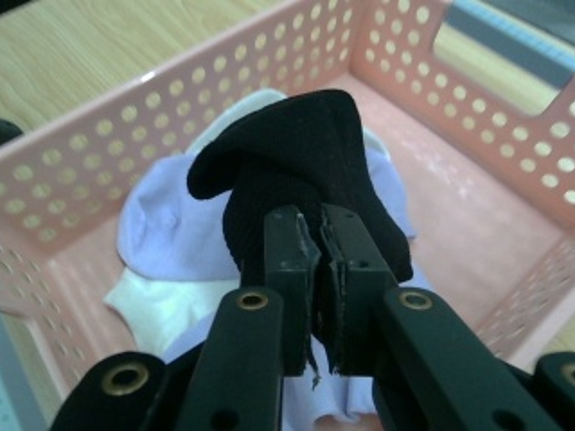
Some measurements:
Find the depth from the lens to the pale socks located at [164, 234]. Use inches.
around 9.3 in
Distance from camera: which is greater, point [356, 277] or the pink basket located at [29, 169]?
the pink basket located at [29, 169]
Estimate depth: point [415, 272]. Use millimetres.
around 230 mm
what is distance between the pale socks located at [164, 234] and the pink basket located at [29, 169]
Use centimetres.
around 7.9 cm
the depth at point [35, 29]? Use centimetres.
around 35.0 cm
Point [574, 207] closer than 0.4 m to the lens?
yes
